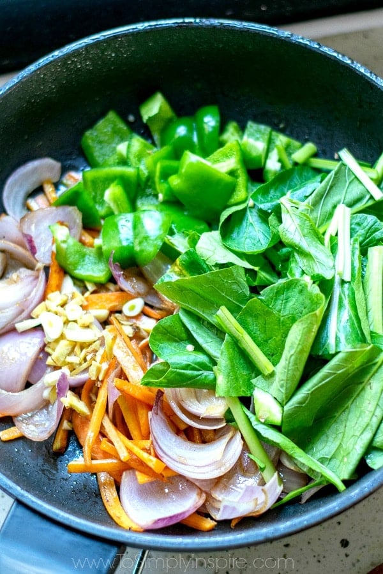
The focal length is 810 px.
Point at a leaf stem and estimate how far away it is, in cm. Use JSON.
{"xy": [251, 438], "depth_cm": 43.1}
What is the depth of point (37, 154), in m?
0.543
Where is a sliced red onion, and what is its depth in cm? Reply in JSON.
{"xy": [192, 451], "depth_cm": 43.8}
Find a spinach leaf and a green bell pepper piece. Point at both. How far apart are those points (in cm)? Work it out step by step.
Spinach leaf: at (344, 312), depth ≈ 43.7 cm
Green bell pepper piece: at (134, 236), depth ≈ 49.6 cm
Offset in the image plane ≈ 12.6 cm
Depth offset = 49.6 − 43.7 = 5.9 cm
Straight-line distance = √(offset in the image plane² + depth offset²) = √(12.6² + 5.9²) = 13.9 cm
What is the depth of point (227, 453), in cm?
43.4
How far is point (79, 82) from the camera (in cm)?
53.5
